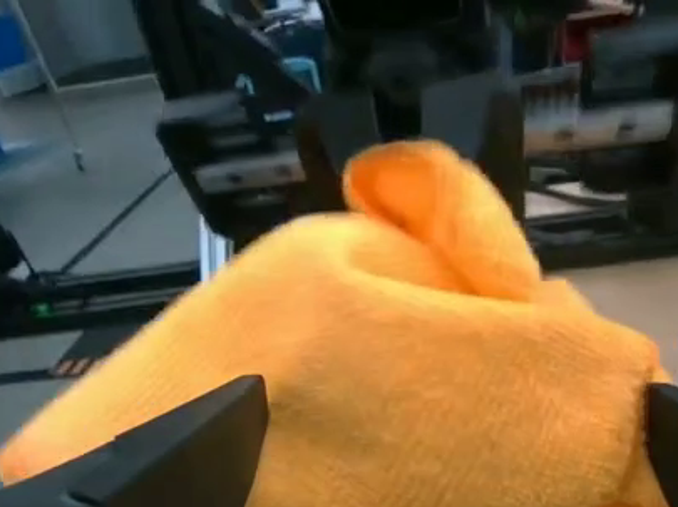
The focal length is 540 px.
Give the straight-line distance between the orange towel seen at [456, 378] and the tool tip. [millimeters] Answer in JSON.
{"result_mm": 7}
